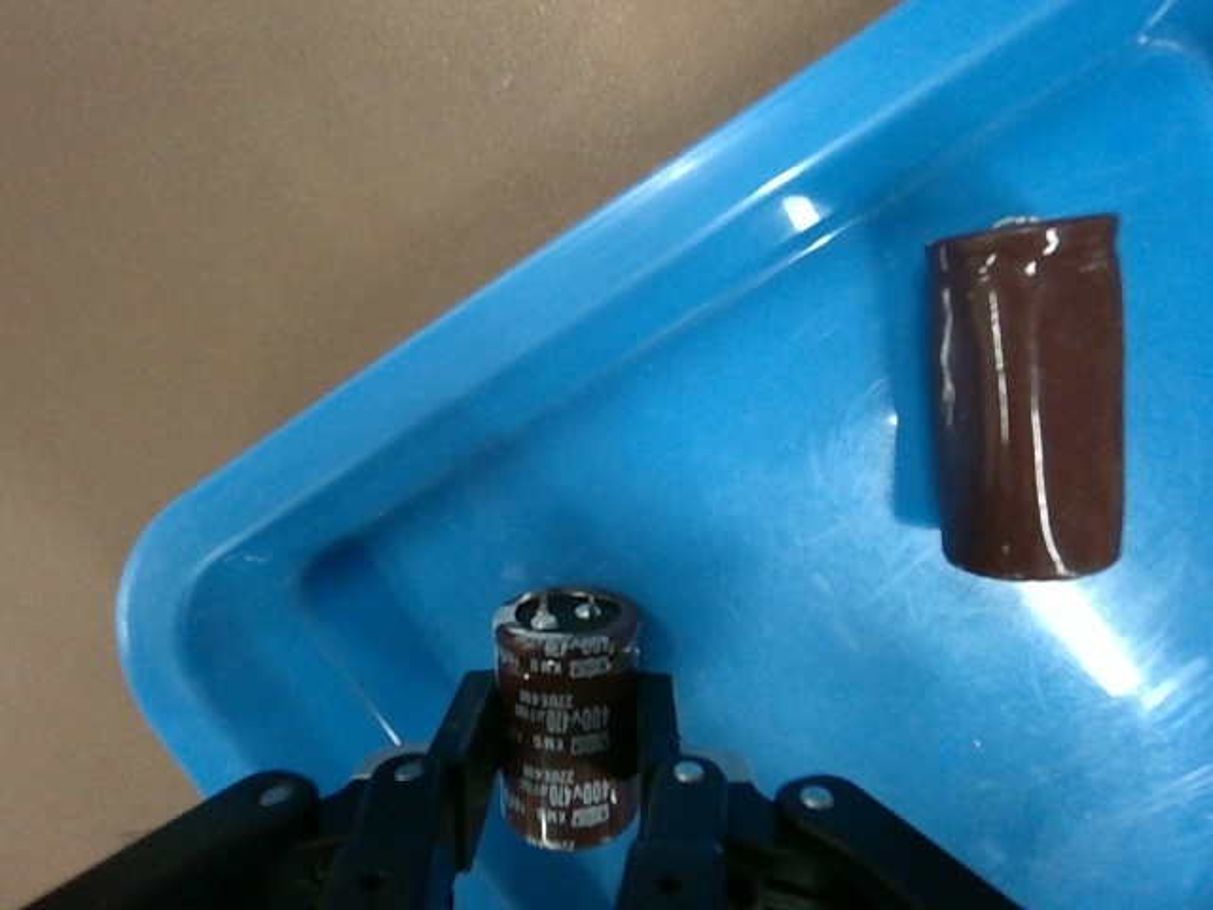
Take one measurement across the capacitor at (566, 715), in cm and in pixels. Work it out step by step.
Real size ≈ 5.2 cm
Endpoints: (566, 588), (566, 850)
Apparent size = 850 - 588 = 262 px
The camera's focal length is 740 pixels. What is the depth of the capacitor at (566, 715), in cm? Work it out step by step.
Depth = focal length × real size / apparent size = 740 × 5.2 / 262 = 14.7 cm
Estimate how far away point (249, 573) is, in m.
0.151
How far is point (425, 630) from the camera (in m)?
0.171
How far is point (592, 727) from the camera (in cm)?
14.2
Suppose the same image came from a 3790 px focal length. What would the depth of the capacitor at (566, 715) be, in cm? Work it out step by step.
Depth = focal length × real size / apparent size = 3790 × 5.2 / 262 = 75.2 cm
